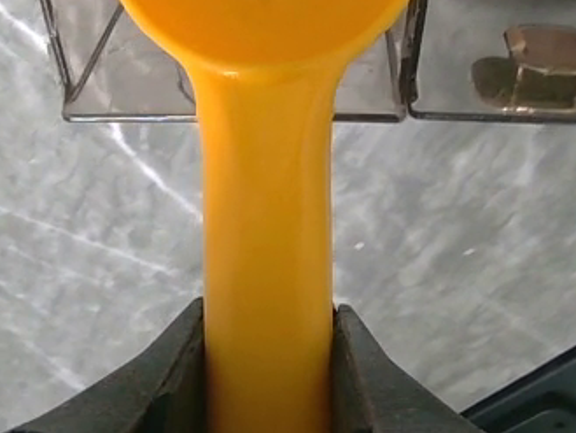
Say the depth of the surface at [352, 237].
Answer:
27.3 cm
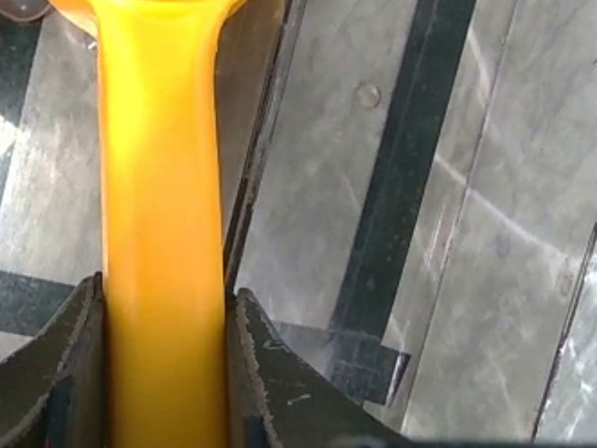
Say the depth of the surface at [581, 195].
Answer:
23.1 cm
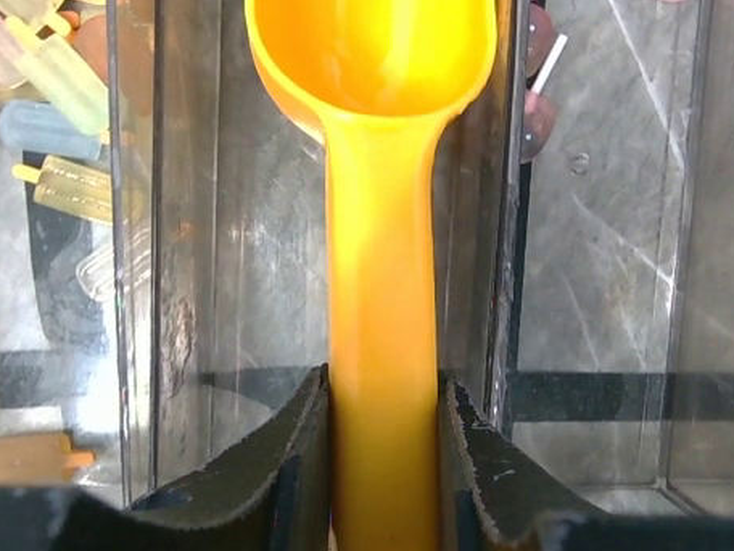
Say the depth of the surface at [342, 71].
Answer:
16.2 cm
